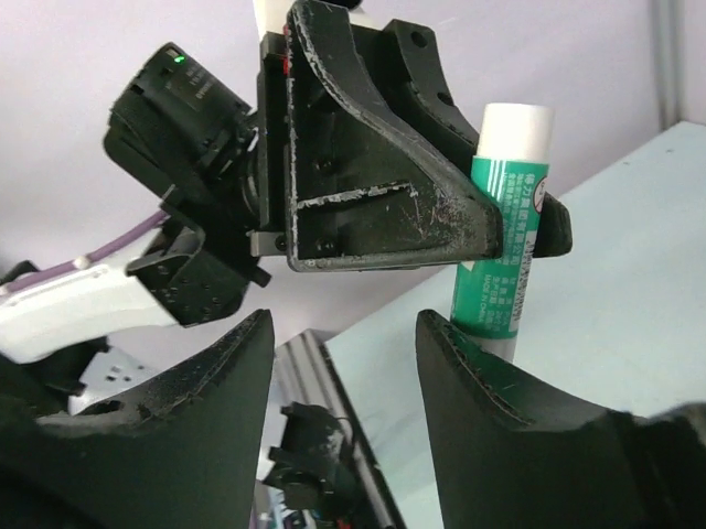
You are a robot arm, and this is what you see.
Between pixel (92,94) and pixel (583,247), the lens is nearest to pixel (92,94).
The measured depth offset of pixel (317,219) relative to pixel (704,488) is 13.1 cm.
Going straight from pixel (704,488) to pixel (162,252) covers 29.4 cm.
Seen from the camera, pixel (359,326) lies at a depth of 76.0 cm.
